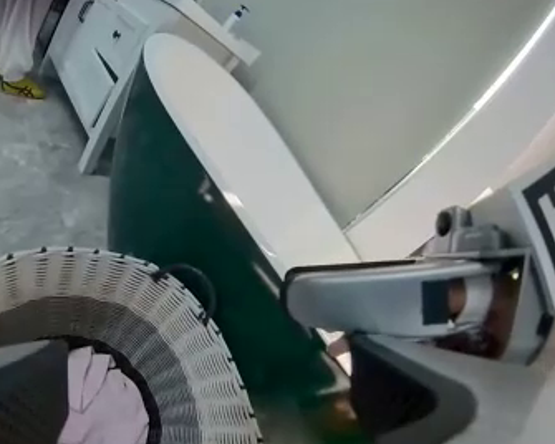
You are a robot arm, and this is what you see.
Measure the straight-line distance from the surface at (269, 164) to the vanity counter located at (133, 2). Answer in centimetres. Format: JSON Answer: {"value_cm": 79.8}
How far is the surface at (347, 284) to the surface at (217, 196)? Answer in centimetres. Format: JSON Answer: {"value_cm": 23.7}
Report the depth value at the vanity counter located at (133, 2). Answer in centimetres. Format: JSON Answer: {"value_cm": 61.7}
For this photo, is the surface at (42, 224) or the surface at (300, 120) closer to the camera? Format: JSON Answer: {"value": "surface at (42, 224)"}
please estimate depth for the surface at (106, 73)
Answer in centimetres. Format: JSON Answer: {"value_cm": 70.2}
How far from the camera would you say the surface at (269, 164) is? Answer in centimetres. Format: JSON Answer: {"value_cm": 90.0}
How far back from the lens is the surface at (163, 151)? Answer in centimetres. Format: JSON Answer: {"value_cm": 33.7}
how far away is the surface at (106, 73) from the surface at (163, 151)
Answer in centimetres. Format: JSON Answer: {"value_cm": 73.5}
